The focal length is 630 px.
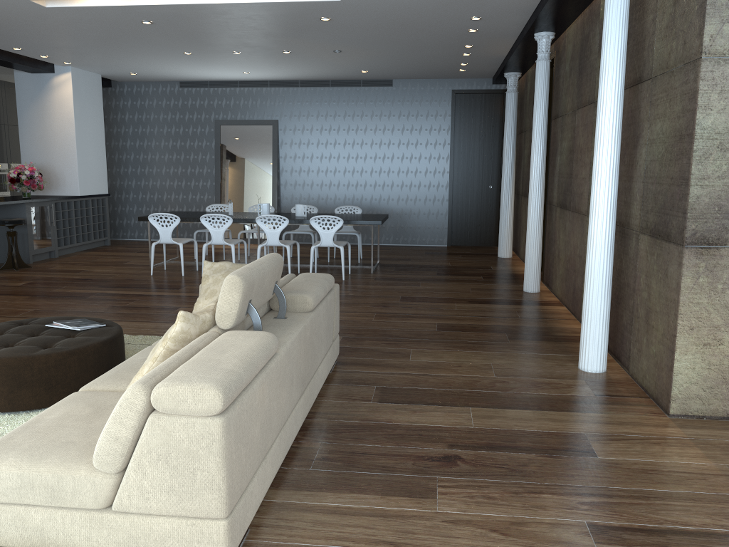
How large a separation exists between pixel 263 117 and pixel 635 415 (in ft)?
31.2

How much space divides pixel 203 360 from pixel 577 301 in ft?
14.9

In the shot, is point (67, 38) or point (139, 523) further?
point (67, 38)

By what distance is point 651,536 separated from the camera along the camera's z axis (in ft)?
8.11

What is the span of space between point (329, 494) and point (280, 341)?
74 cm

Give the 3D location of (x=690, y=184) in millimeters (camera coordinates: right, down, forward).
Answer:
(1779, -484, 3448)

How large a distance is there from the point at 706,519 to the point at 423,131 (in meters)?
9.54

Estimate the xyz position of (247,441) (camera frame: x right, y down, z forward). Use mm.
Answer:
(-440, 630, 2371)

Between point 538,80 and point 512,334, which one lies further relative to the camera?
point 538,80

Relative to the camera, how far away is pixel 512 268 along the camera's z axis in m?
9.18

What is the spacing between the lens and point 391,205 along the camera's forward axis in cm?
1171

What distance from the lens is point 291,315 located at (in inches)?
141

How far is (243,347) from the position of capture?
8.40ft

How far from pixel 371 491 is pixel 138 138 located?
1081 centimetres

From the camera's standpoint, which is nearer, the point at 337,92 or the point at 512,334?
the point at 512,334

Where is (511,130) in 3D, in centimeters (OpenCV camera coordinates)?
(231, -224, 993)

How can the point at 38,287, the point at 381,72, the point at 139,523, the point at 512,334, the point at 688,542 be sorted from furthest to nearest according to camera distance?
the point at 381,72, the point at 38,287, the point at 512,334, the point at 688,542, the point at 139,523

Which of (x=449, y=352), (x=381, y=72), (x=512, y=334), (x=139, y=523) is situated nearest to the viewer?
(x=139, y=523)

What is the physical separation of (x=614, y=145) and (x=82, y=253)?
8.90m

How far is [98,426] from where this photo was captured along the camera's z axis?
2.52 m

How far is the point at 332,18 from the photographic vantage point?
678cm

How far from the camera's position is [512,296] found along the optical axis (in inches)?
280

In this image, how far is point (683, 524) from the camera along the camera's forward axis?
2.56 metres
